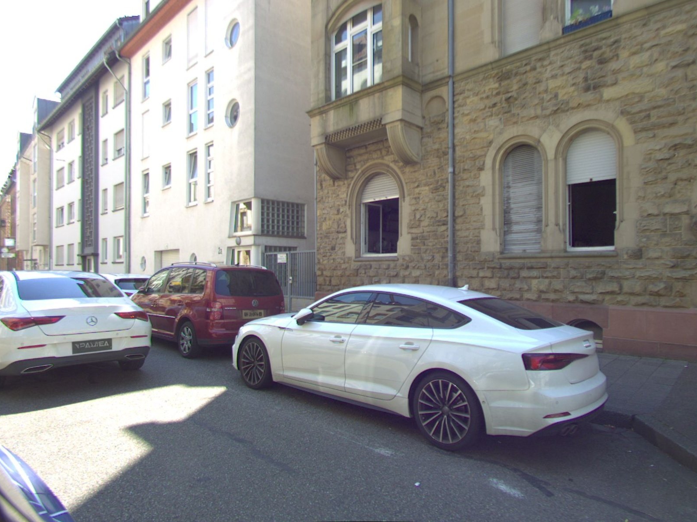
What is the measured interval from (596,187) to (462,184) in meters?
5.41

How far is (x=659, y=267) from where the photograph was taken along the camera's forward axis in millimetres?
6387

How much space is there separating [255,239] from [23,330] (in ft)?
31.3

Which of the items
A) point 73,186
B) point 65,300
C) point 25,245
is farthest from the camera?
point 25,245

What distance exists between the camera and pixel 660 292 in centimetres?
638

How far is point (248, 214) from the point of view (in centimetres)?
1714

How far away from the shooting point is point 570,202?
7.58 meters

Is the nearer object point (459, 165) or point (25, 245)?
point (459, 165)

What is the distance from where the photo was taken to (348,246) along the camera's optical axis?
1129 cm

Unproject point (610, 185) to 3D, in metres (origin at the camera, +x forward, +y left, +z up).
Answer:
(11.55, -7.16, 2.00)

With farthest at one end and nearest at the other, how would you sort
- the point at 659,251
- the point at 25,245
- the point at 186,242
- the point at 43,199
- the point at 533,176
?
the point at 25,245
the point at 43,199
the point at 186,242
the point at 533,176
the point at 659,251

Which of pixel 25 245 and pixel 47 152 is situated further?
pixel 25 245

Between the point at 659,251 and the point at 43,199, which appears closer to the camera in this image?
the point at 659,251

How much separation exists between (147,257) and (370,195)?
1421 centimetres

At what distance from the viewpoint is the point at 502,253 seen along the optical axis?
829cm

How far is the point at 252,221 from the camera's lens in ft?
56.6

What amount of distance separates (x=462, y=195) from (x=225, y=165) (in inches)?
386

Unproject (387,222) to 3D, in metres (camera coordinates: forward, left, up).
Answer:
(13.12, -1.19, 1.15)

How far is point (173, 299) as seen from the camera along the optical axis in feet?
26.5

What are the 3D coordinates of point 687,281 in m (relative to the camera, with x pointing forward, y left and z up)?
(6.13, -4.96, -0.30)

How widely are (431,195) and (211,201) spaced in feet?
33.0

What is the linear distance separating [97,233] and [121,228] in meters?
3.94

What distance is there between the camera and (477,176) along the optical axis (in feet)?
28.3
